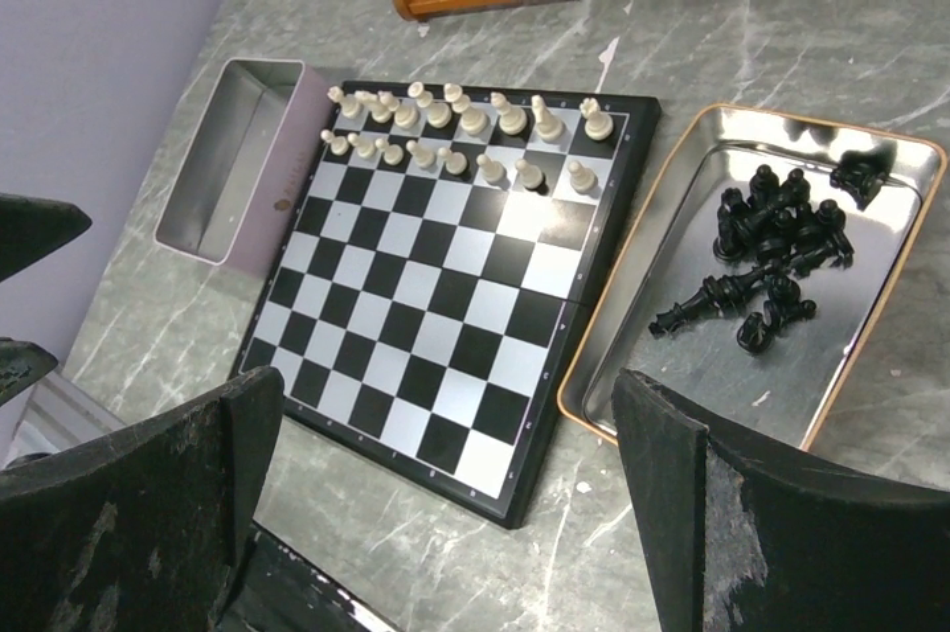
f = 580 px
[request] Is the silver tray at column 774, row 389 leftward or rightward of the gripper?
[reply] Easy: right.
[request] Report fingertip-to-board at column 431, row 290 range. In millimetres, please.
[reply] Something like 259 millimetres.
